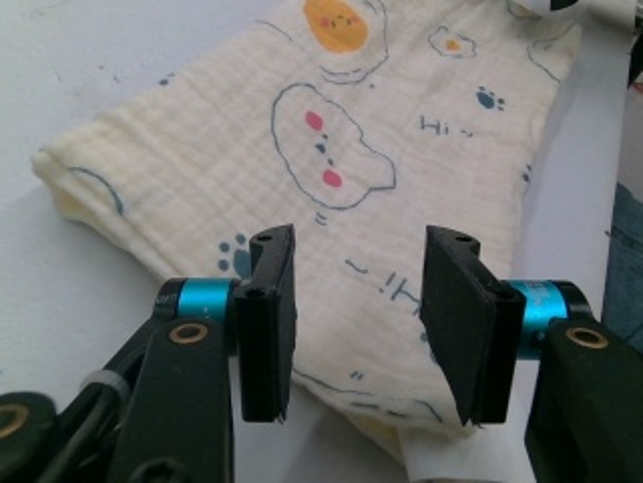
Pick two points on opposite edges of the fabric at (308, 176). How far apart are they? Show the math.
Real size ≈ 15.8 cm
Edge pixels: (99, 115), (517, 238)
Size in the image = √((517 − 99)² + (238 − 115)²) = 436 px
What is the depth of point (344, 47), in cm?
20.5
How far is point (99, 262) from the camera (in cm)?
13.1
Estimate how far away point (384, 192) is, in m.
0.171
